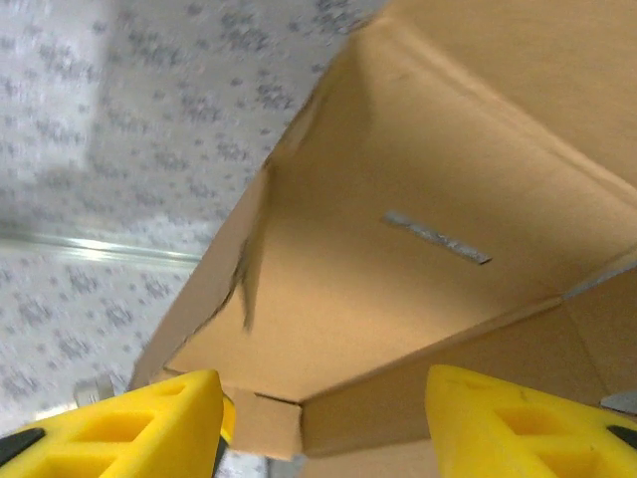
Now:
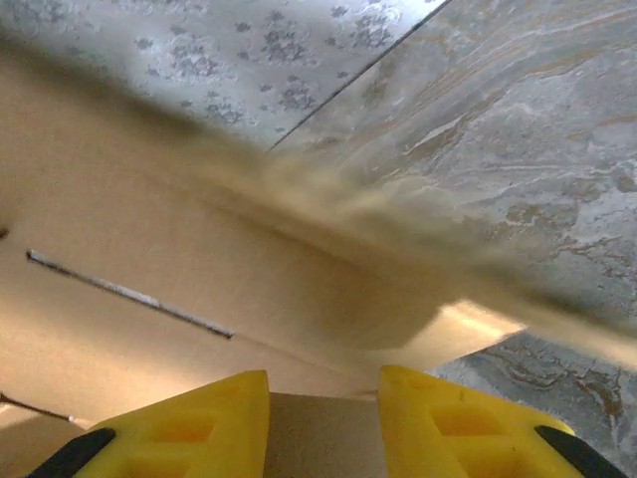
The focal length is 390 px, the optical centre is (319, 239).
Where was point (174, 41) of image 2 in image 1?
hidden
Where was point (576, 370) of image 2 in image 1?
out of view
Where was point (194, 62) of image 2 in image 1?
hidden
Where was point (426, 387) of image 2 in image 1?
on the gripper
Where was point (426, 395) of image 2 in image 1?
on the gripper
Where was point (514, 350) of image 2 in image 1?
out of view
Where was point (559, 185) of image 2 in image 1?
out of view
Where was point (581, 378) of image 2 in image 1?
out of view
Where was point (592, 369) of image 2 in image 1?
out of view
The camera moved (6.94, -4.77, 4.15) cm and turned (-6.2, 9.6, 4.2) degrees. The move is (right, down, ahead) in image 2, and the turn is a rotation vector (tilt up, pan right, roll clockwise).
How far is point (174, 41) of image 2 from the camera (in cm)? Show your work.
Match in image 1: hidden, so can't triangulate
Depth by eye ≈ 33.8 cm
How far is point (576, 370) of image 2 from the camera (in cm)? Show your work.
Match in image 1: out of view, so can't triangulate
Depth by eye ≈ 27.7 cm
